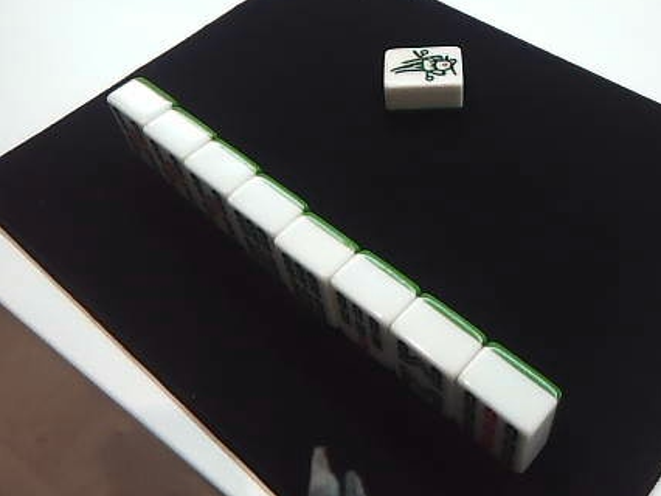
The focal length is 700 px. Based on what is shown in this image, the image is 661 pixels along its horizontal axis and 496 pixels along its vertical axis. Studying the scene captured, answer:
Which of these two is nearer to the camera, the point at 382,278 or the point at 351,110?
the point at 382,278

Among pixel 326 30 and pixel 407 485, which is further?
pixel 326 30

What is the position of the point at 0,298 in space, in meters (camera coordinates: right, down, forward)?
(-0.158, 0.024, 0.363)

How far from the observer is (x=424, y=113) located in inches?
15.50

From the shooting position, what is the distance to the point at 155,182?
38.9cm

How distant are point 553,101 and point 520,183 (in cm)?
6.6

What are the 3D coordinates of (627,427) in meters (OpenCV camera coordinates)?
(0.119, 0.072, 0.278)

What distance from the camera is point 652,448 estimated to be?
272mm

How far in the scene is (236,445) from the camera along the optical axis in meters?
0.300

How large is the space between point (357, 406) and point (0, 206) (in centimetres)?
22.6

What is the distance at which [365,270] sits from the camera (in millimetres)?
286

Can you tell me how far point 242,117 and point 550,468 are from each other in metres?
0.251

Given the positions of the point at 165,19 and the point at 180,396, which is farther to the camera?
the point at 165,19

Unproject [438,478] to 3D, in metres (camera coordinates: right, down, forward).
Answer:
(0.042, 0.090, 0.279)

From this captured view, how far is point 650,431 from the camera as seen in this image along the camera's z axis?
0.276 m

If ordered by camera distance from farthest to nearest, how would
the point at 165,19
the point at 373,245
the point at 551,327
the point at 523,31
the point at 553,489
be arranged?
the point at 165,19, the point at 523,31, the point at 373,245, the point at 551,327, the point at 553,489

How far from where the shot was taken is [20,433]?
0.965 m

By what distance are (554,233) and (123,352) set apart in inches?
8.23

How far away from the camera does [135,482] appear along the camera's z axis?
89.9 cm

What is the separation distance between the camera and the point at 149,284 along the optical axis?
0.351 meters

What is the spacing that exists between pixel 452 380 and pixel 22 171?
0.277 m

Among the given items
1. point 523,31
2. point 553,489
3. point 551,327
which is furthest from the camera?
point 523,31

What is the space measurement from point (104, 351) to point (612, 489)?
0.740 ft
